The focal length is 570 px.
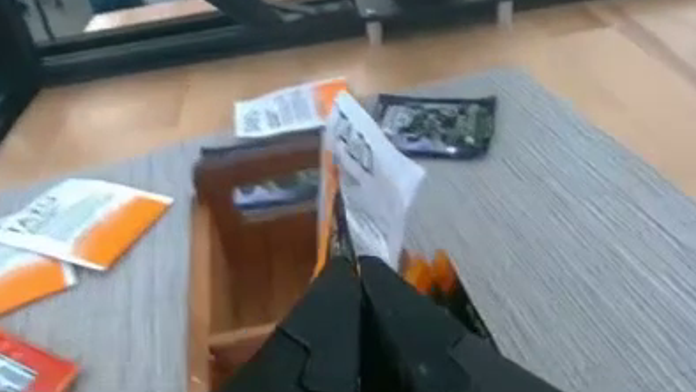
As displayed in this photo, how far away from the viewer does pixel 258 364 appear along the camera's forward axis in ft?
0.213

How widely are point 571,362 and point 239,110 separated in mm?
276

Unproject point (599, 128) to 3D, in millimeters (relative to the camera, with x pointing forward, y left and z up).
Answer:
(339, -144, 39)

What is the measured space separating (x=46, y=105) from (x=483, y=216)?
370mm

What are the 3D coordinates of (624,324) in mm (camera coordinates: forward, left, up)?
(230, -107, -50)

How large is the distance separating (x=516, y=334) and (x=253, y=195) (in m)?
0.121

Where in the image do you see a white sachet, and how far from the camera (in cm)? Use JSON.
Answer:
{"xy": [371, 191], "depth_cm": 19.3}

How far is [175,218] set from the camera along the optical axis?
309mm

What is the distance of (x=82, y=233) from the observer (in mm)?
299

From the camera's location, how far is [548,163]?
31.7 centimetres

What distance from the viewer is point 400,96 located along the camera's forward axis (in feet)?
1.267

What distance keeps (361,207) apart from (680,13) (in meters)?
0.375

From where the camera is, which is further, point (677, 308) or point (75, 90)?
point (75, 90)

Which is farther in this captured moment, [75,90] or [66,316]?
[75,90]

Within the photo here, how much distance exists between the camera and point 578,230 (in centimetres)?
27.3

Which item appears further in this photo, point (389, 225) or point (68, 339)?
point (68, 339)

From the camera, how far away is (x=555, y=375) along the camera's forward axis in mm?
215

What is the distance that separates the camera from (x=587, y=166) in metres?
0.311
